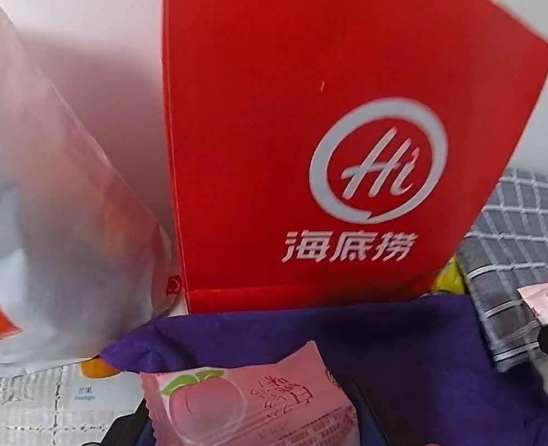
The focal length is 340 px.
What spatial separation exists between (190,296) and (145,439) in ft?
0.52

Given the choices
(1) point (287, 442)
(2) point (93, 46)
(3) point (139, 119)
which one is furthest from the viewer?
(3) point (139, 119)

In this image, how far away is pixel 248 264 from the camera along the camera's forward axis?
22.0cm

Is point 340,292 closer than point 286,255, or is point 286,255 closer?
point 286,255

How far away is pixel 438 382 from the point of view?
0.24 metres

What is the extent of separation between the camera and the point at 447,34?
13.3cm

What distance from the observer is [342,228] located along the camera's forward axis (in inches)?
8.33

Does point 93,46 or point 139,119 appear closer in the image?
point 93,46

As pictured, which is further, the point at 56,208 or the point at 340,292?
the point at 340,292

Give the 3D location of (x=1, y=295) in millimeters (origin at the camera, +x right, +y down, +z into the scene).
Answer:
(-143, 29, 133)

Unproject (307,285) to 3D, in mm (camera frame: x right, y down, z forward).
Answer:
(25, 46, 247)

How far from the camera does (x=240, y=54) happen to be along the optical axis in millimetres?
129

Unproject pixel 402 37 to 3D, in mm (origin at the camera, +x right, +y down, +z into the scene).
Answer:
(58, -89, 133)

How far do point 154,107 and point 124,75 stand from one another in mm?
39

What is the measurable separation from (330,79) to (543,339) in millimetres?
192

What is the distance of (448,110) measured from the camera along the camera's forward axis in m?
0.16

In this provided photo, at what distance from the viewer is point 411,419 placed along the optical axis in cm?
21.5

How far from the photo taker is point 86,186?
0.561 feet

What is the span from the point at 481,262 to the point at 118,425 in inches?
12.38

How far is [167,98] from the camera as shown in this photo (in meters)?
0.14

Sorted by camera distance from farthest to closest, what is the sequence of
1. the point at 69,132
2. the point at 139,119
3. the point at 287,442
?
the point at 139,119 → the point at 69,132 → the point at 287,442

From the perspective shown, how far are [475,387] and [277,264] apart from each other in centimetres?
21.3

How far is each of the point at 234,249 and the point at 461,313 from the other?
21.7cm
